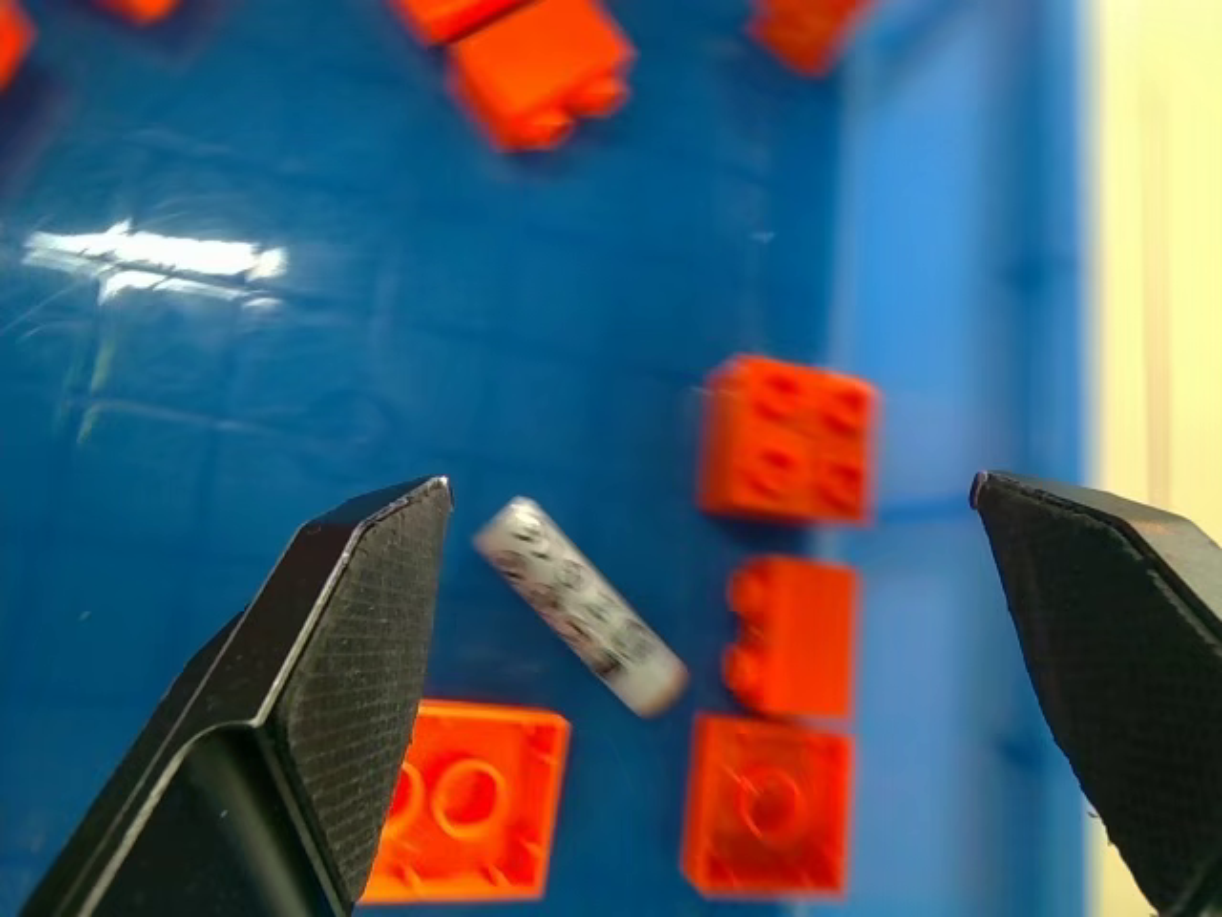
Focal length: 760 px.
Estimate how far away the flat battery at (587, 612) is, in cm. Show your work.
Physical span ≈ 4.8 cm
Edges: (497, 515), (671, 702)
Apparent span = √((671 - 497)² + (702 - 515)²) = 255 px
Distance = focal length × physical span / apparent span = 760 × 4.8 / 255 = 14.3 cm
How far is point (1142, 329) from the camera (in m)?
0.218
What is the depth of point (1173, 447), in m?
0.212
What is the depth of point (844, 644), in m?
0.146
